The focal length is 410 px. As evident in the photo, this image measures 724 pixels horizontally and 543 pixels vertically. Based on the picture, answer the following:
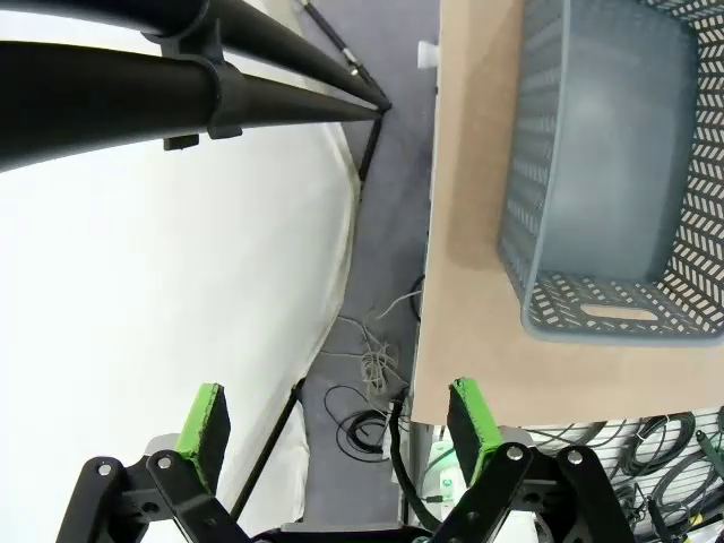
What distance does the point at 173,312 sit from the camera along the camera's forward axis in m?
0.428

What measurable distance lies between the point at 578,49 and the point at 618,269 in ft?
0.726

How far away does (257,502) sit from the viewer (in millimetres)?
1220

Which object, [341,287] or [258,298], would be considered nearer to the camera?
[258,298]

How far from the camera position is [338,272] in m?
1.268

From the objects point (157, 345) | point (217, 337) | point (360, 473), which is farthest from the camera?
point (360, 473)

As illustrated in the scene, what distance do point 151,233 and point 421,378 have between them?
1.063 ft

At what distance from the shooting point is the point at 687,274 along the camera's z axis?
31.6 cm

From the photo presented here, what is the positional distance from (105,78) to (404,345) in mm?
1389

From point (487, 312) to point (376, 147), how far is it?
90.6 cm

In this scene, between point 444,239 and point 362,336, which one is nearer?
point 444,239

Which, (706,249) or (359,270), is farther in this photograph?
(359,270)

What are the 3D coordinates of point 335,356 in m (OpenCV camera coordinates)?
(-0.067, 0.278, 1.449)

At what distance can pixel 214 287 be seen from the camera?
50.6 cm

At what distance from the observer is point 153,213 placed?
38.4 cm

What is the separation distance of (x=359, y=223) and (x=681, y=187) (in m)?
1.016

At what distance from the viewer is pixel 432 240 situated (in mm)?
376

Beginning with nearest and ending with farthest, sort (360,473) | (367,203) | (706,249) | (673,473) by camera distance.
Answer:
(706,249) < (673,473) < (367,203) < (360,473)

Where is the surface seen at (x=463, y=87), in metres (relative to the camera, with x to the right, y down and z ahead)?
(0.094, -0.166, 0.321)

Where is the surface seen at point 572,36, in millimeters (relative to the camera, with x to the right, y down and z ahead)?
(196, -217, 286)

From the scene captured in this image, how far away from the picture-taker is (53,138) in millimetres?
66

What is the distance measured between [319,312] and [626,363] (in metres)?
0.963

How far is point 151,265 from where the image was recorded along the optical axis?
1.263 ft
